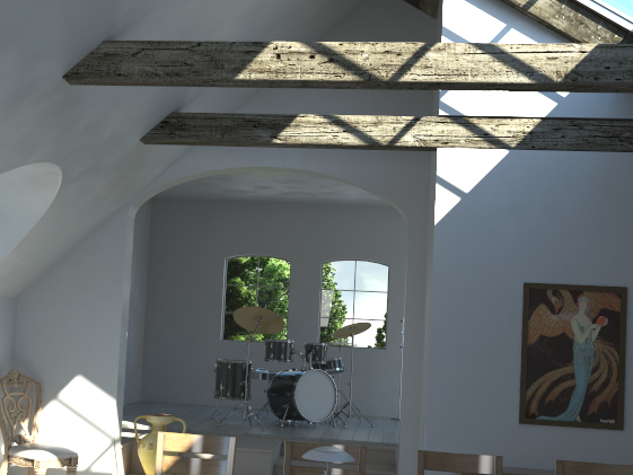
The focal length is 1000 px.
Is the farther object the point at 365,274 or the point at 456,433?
the point at 365,274

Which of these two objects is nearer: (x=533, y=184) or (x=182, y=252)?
(x=533, y=184)

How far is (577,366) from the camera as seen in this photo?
7.56m

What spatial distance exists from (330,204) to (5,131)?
850 centimetres

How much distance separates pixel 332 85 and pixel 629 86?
5.44 ft

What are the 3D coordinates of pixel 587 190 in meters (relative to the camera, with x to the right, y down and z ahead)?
(2.01, -0.35, 7.69)

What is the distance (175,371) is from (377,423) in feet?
10.3

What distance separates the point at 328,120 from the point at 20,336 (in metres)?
3.63

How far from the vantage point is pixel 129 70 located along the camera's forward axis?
235 inches

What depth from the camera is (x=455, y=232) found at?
7.72 metres

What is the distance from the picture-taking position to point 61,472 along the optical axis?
901 centimetres

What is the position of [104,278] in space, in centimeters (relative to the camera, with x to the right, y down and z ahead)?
(-197, 38, 916)

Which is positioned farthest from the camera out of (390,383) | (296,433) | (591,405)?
(390,383)

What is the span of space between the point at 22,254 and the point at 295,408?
4459mm

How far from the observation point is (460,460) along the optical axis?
5663mm

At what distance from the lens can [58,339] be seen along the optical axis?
29.9 feet

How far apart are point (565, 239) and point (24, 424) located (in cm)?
492

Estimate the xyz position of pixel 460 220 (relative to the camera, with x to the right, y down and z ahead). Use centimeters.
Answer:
(109, -13, 773)

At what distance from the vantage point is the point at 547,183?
7713mm

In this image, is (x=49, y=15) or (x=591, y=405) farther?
(x=591, y=405)

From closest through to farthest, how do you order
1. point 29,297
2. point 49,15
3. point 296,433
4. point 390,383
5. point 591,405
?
point 49,15, point 591,405, point 29,297, point 296,433, point 390,383

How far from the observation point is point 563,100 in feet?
25.5

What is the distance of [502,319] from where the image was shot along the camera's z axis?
7632mm
